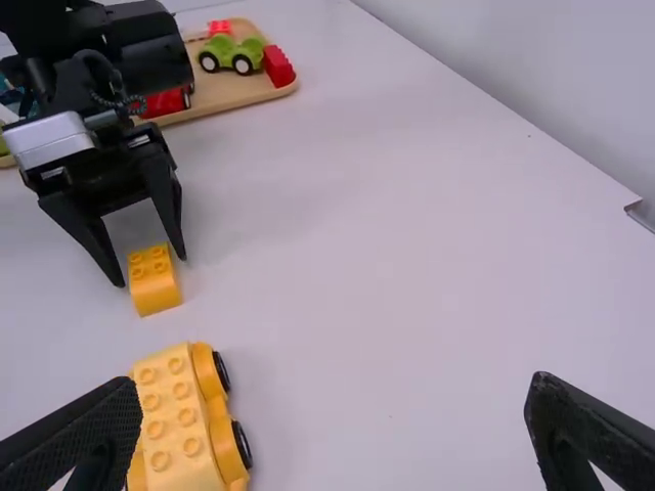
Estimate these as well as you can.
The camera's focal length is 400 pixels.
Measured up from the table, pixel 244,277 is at 0 centimetres.
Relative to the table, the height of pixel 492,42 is 4 centimetres.
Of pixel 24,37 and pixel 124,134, pixel 124,134 is lower.
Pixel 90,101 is 13 centimetres above the table.
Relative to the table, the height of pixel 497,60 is 3 centimetres.
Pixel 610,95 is 5 centimetres above the table.
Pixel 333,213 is 0 centimetres above the table.
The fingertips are 16 centimetres off the table.
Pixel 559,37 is 8 centimetres above the table.
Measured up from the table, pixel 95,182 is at 7 centimetres.
